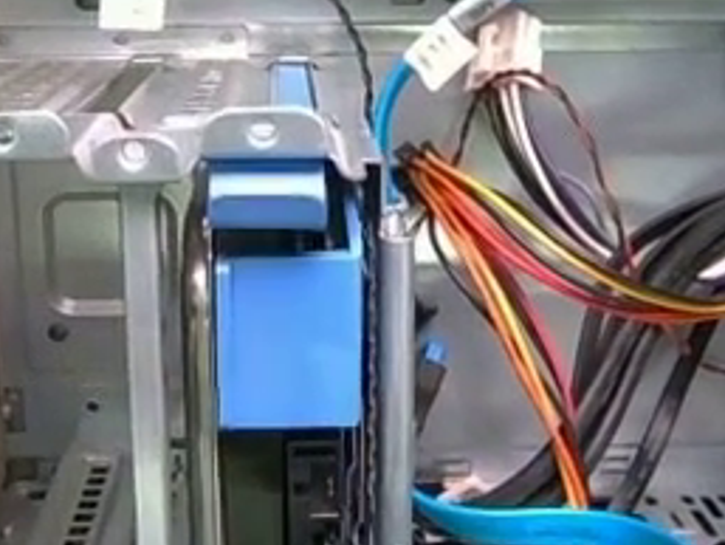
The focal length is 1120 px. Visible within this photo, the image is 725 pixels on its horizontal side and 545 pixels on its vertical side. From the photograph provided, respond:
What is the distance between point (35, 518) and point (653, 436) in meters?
0.173

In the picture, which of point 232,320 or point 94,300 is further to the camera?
point 94,300

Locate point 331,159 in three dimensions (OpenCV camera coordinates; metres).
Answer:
(-0.005, -0.016, 0.160)

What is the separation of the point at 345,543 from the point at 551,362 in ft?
0.304

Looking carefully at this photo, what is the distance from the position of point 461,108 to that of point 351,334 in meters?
0.154

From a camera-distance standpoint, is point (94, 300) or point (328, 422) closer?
point (328, 422)

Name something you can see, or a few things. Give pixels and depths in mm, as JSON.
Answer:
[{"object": "disk", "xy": [300, 303], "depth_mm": 162}]

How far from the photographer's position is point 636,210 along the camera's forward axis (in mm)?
321

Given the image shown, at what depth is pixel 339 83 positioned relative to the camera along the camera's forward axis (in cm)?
30.1

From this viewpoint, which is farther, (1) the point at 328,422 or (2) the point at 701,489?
(2) the point at 701,489

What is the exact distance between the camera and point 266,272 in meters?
0.161

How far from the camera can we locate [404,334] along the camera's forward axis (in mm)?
176

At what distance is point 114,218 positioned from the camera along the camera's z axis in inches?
12.42

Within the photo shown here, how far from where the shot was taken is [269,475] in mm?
174

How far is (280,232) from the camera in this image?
0.160 meters

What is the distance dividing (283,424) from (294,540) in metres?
0.022

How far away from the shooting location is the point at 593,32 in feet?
0.997

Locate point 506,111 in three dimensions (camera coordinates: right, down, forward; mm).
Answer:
(37, -42, 291)
